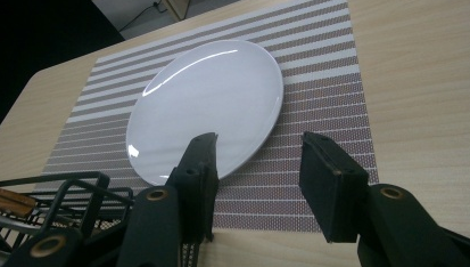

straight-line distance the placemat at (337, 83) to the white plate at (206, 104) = 0.147 m
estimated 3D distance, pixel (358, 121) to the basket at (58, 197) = 0.222 m
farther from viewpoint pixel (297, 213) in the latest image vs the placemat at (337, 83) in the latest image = the placemat at (337, 83) in the latest image
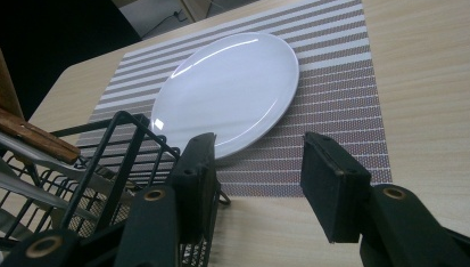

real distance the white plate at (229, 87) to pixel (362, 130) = 0.169 m
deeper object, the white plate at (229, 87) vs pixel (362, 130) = the white plate at (229, 87)
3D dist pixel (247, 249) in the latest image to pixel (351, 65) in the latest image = 0.216 m
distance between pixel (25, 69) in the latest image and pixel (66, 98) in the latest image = 0.900 m
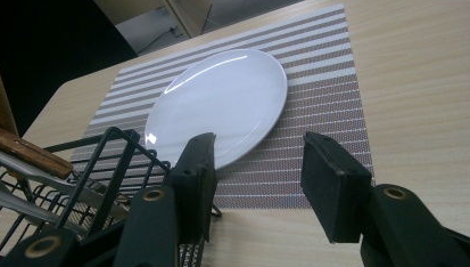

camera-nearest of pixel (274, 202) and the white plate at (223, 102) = pixel (274, 202)
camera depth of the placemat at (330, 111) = 0.260 m
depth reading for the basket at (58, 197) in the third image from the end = 0.095 m
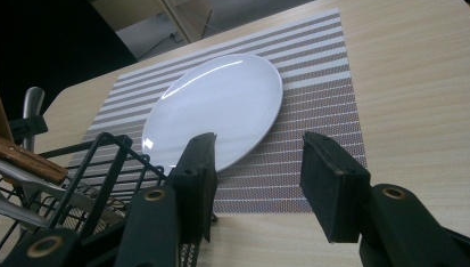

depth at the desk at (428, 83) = 0.233 m
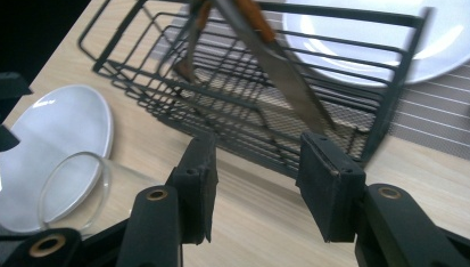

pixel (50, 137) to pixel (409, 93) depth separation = 0.124 m
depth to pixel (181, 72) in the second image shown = 0.376 m
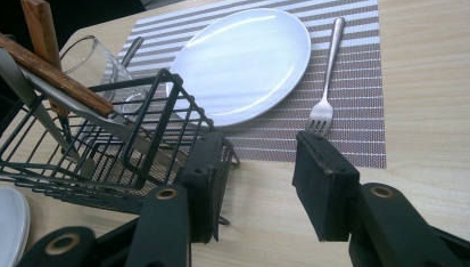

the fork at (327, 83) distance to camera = 0.272 m
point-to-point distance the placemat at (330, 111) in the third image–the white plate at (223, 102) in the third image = 0.137 m
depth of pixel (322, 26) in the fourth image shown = 0.348 m
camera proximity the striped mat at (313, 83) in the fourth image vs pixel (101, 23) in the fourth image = the striped mat at (313, 83) in the fourth image
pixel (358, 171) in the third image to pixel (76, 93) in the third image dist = 0.645 m
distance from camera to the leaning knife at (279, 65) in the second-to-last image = 0.165 m
